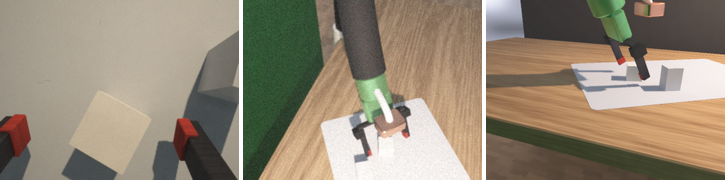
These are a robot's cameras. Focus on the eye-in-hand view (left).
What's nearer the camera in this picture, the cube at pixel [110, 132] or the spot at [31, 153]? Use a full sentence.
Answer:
Comparing the cube at pixel [110, 132] with the spot at [31, 153], the nearer to the camera is the cube at pixel [110, 132].
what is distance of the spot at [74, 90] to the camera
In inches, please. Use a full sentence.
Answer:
The camera is separated from the spot at [74, 90] by 5.3 in.
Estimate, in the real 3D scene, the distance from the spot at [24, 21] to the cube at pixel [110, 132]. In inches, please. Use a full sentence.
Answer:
Measured point to point, the spot at [24, 21] and the cube at pixel [110, 132] are 4.4 in apart.
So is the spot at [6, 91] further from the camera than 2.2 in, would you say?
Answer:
yes
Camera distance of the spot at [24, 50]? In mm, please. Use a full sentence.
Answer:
Looking through the camera, the spot at [24, 50] is about 140 mm away.
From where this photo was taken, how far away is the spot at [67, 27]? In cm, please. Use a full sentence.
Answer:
The spot at [67, 27] sits 13.9 cm from the camera.
